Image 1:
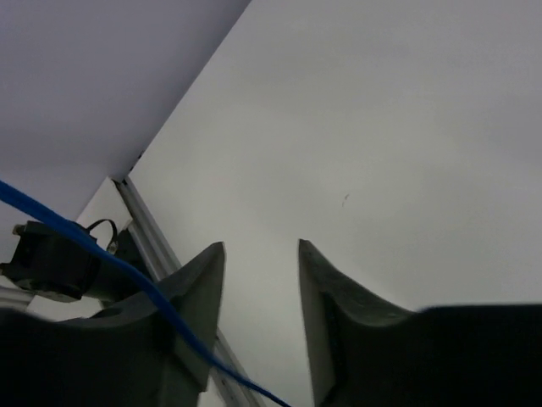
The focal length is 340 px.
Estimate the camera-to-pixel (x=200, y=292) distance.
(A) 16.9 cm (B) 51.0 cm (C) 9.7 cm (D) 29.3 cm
(C) 9.7 cm
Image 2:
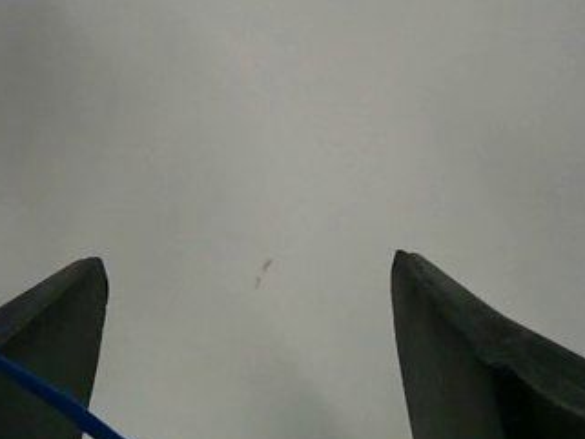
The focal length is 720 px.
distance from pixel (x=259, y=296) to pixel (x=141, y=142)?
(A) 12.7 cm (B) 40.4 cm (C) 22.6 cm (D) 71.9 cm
(A) 12.7 cm
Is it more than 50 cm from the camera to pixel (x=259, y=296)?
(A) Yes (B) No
(B) No
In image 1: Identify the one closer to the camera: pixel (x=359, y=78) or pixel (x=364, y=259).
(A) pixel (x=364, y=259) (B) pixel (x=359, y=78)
(A) pixel (x=364, y=259)
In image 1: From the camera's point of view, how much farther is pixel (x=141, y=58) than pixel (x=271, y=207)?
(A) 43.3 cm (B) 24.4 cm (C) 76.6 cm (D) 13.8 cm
(B) 24.4 cm
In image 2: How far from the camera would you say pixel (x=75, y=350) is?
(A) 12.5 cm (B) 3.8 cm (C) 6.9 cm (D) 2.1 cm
(A) 12.5 cm
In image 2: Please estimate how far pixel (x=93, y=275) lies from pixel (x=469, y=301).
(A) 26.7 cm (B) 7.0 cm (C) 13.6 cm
(B) 7.0 cm
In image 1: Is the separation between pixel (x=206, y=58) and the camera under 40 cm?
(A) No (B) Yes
(A) No
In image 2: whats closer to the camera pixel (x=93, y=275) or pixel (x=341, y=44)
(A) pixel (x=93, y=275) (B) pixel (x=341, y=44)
(A) pixel (x=93, y=275)
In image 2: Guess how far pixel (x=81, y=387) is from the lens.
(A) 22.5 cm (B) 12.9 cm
(B) 12.9 cm
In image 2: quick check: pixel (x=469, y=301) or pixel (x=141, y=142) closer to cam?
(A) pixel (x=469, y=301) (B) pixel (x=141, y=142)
(A) pixel (x=469, y=301)
